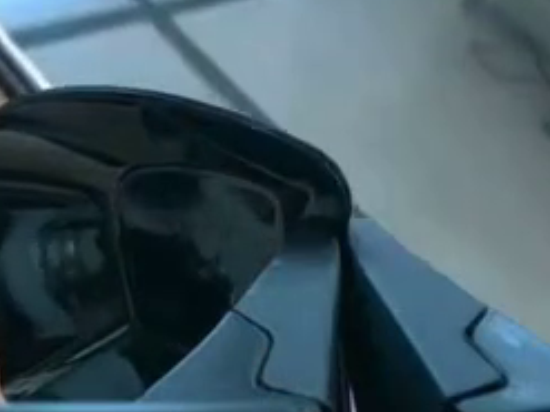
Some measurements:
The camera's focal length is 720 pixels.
(1) Depth estimate for point (352, 172), please.
Solution: 6.9 feet
(2) How far does point (132, 59) lie from the point of view of this shot?
Solution: 6.7 feet
(3) Which is the more distant of point (59, 59) and point (393, 38)?
Solution: point (393, 38)
(4) From this vantage point, how far off is point (279, 119)?
Solution: 7.0 feet
(5) Not the pixel distance, the real one: how far is point (352, 172) from point (393, 38)?
Solution: 2.6 feet
